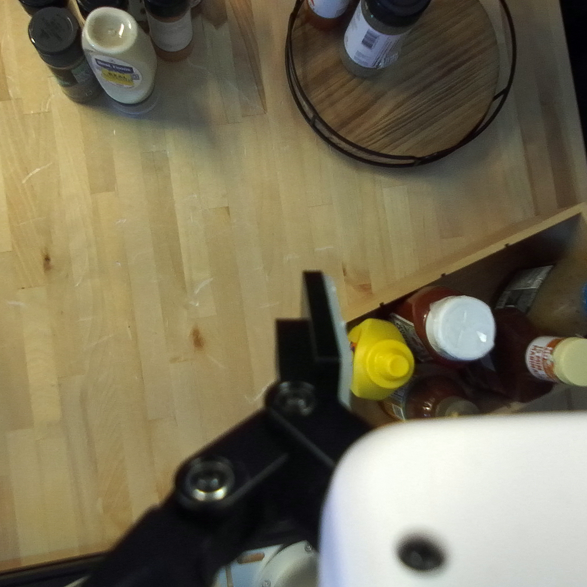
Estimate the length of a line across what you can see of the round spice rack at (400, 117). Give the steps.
Actual span ≈ 24.5 cm
Edges: (288, 83), (512, 83)
Apparent span = 512 - 288 = 224 px
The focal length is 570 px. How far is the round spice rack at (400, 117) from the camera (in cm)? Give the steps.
Depth = focal length × actual span / apparent span = 570 × 24.5 / 224 = 62.3 cm
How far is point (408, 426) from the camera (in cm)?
9.5
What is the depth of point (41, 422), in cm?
57.7
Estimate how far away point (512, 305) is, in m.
0.56
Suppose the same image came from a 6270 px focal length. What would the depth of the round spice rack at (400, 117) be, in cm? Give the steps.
Depth = focal length × actual span / apparent span = 6270 × 24.5 / 224 = 685.8 cm
